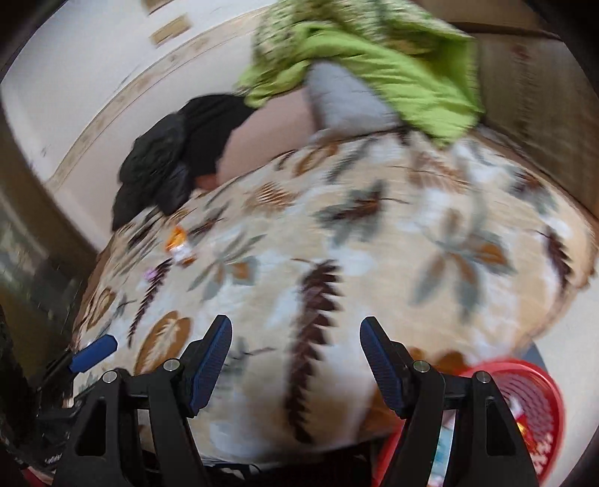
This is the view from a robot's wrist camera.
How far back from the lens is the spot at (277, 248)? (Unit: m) 0.374 m
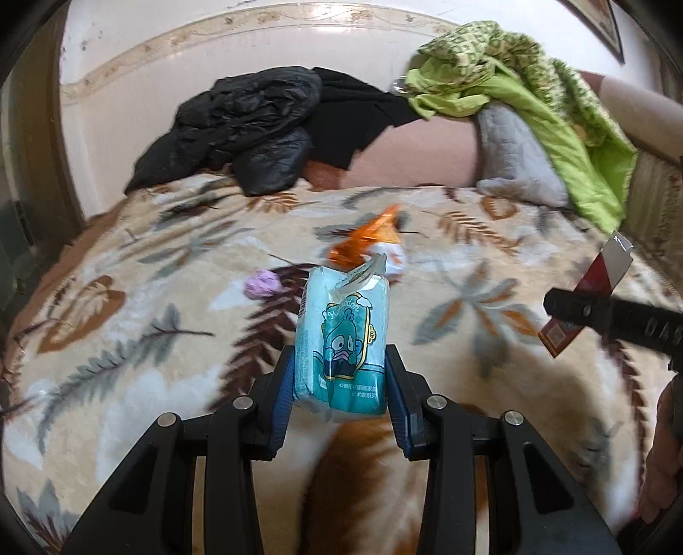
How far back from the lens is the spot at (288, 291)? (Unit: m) 0.257 m
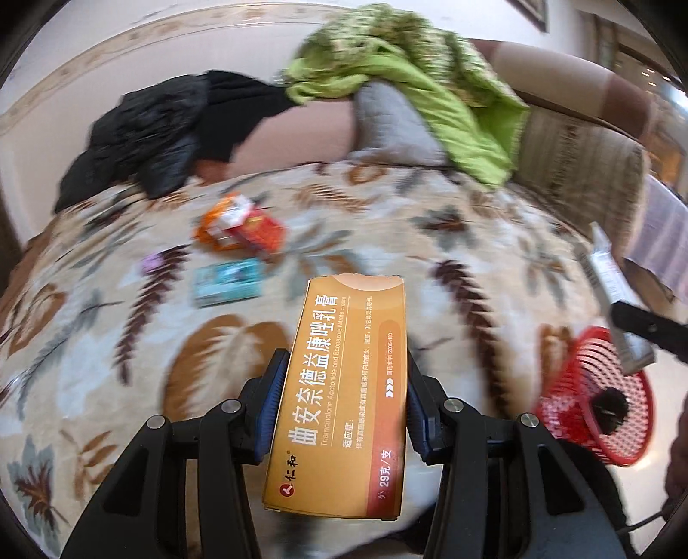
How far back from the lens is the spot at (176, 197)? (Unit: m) 0.471 m
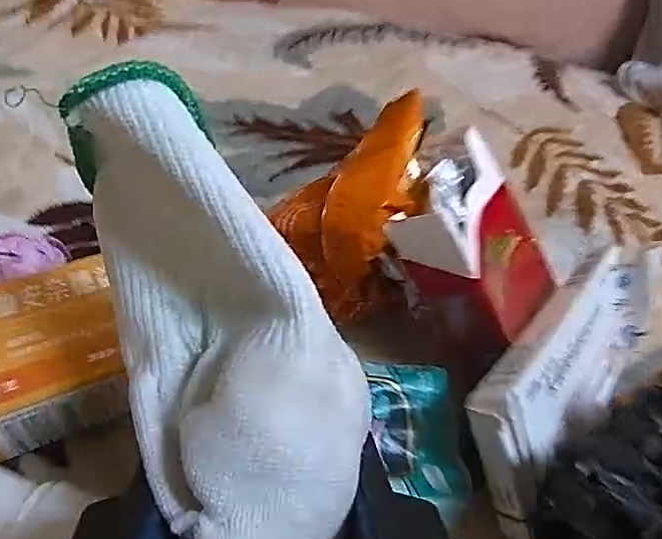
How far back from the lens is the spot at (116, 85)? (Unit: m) 0.092 m
